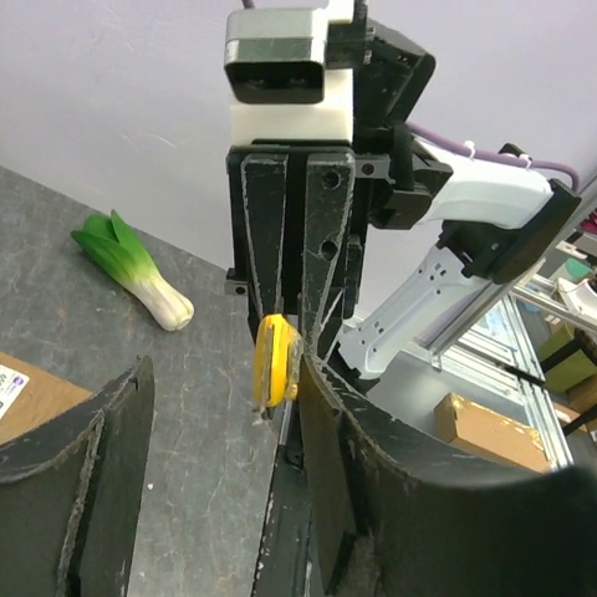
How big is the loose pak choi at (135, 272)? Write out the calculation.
Physical size ≈ 24.5 cm
Endpoints: (87, 217), (183, 327)
Apparent size = √((183 - 87)² + (327 - 217)²) = 146 px
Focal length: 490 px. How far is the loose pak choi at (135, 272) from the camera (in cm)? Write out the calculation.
Depth = focal length × physical size / apparent size = 490 × 24.5 / 146 = 82.2 cm
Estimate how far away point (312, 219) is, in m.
0.228
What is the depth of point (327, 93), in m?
0.225
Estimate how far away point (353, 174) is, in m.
0.221
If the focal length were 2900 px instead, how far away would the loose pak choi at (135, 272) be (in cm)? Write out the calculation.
Depth = focal length × physical size / apparent size = 2900 × 24.5 / 146 = 486.6 cm
